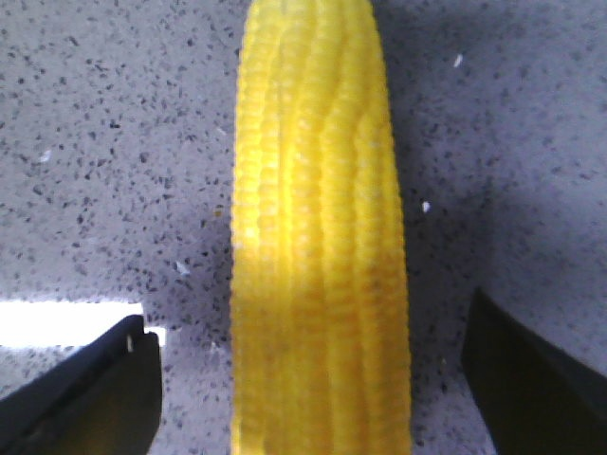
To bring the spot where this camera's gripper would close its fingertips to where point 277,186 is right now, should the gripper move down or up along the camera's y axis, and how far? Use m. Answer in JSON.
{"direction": "up", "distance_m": 0.040}

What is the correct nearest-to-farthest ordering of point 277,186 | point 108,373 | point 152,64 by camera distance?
point 108,373, point 277,186, point 152,64

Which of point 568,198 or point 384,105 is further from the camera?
point 568,198

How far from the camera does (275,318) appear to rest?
0.12m

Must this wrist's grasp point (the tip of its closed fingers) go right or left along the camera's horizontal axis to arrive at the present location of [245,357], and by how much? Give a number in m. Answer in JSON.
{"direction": "left", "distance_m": 0.018}

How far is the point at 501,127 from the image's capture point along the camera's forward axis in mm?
169

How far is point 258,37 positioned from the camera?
0.13m

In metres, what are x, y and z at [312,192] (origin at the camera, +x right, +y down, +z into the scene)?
(0.003, -0.006, 0.120)

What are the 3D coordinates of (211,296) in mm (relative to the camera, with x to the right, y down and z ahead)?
(-31, 28, 162)

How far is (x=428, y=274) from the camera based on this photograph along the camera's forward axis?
16.8cm

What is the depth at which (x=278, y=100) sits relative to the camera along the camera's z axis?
0.398 ft

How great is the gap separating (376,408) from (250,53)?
0.10 m

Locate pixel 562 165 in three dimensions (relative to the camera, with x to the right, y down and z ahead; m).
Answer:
(0.095, -0.019, 0.171)

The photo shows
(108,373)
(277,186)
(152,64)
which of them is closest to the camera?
(108,373)

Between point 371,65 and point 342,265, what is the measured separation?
53 mm

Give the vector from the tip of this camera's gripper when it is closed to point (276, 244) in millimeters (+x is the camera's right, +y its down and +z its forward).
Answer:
(-9, -25, 3)

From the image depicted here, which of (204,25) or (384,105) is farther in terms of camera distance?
(204,25)

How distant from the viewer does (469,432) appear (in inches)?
6.71

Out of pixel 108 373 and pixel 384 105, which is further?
pixel 384 105

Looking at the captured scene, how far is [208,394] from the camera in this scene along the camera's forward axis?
162mm

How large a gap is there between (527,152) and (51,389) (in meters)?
0.16

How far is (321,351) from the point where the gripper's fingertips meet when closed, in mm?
3

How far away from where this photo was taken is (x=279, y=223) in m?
0.12

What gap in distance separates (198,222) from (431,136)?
0.287ft

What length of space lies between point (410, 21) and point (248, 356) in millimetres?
125

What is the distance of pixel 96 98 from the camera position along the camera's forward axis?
15.8cm

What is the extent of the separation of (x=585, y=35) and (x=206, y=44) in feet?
0.45
